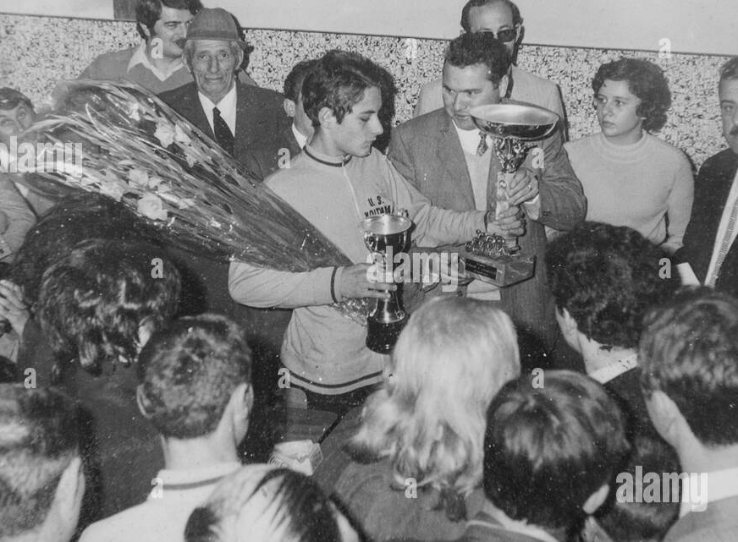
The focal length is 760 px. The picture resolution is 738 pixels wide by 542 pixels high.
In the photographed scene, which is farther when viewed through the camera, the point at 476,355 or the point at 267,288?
the point at 267,288

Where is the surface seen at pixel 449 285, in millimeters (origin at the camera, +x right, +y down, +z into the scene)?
(240, 43, 2244)

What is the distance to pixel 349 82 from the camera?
2.08 metres

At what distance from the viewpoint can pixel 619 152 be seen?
2.53 m

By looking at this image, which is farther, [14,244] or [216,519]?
[14,244]

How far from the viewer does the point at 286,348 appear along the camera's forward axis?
225 centimetres

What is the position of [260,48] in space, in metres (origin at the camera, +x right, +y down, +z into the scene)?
(-0.37, -0.75, 2.65)

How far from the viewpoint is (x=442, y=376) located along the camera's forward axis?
4.81 ft

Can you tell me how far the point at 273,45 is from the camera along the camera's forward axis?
2.62m

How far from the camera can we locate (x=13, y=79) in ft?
7.88

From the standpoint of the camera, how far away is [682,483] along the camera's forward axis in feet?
4.50

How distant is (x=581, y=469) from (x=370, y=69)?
1366 mm

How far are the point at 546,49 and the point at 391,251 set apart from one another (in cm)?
98

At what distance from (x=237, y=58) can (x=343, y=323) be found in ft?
3.42

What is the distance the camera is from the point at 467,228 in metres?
2.32

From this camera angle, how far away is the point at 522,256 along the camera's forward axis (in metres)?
2.18

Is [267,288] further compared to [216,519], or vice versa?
[267,288]

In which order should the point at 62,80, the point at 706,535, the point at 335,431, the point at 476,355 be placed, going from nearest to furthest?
the point at 706,535, the point at 476,355, the point at 335,431, the point at 62,80

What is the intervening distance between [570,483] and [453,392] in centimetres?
31

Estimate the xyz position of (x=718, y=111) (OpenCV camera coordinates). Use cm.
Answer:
(111, -51, 237)

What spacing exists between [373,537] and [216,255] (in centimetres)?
100

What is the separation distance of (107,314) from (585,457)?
982 millimetres

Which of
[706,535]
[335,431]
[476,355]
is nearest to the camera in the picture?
[706,535]
